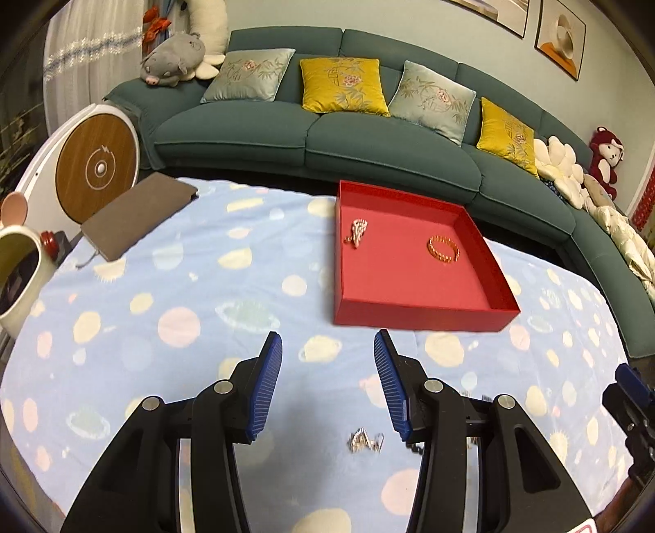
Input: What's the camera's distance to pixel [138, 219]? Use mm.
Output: 321 mm
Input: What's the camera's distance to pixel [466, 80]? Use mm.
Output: 1013 mm
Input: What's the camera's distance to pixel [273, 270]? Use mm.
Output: 311 mm
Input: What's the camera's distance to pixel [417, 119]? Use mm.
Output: 1032 mm
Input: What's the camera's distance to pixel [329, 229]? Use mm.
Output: 380 mm
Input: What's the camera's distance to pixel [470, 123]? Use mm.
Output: 1059 mm
